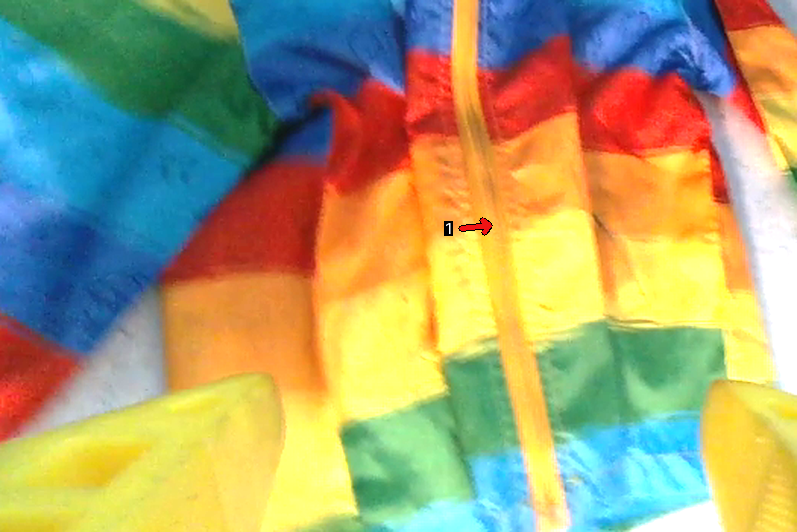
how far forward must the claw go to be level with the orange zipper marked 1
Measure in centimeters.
Something like 20.8 cm.
